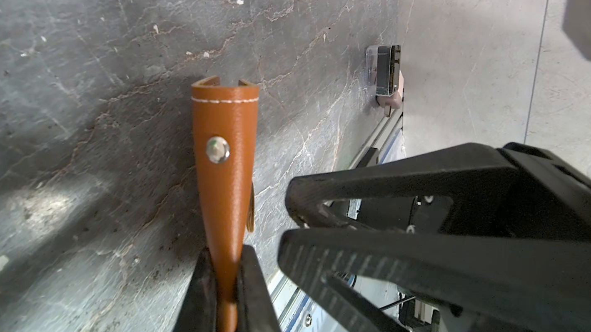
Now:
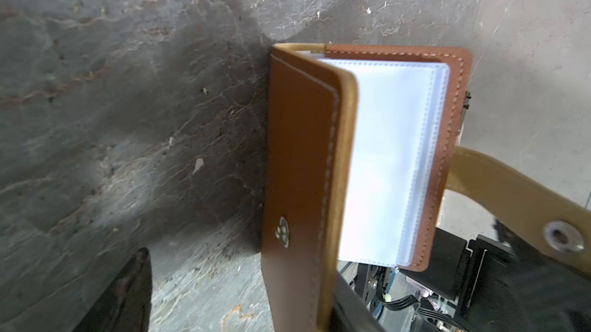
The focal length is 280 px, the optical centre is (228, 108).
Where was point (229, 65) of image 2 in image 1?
[10, 134]
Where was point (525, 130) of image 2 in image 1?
[463, 66]
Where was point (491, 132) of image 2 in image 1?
[434, 74]
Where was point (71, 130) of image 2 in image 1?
out of view
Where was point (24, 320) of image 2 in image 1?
out of view
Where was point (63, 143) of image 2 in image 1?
out of view
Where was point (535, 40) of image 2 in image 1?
out of view
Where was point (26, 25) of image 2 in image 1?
out of view
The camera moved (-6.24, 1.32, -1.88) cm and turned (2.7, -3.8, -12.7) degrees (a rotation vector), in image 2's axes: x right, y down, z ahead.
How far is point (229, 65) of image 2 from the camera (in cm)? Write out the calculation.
Match in image 1: (10, 134)
Lens distortion: small
With the camera's turn undone = (10, 134) rotated by (-2.7, 3.8, 12.7) degrees = (36, 101)
Disparity in x = 36 - 229 = -193 px
Pixels from centre = 36 - 228 = -192 px
Depth = (focal length * move right - pixels from centre * move ahead) / disparity = (280 * (-6.24) - (-192) * (-1.88)) / (-193) = (-1747.2 - 360.96) / (-193) = -2108.16 / (-193) = 10.9 cm
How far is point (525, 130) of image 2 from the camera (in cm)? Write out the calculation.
Match in image 1: (463, 66)
Lens distortion: small
With the camera's turn undone = (463, 66) rotated by (-2.7, 3.8, 12.7) degrees = (498, 135)
Disparity in x = 498 - 525 = -27 px
Pixels from centre = 498 - 228 = 270 px
Depth = (focal length * move right - pixels from centre * move ahead) / disparity = (280 * (-6.24) - 270 * (-1.88)) / (-27) = (-1747.2 - (-507.6)) / (-27) = -1239.6 / (-27) = 45.9 cm
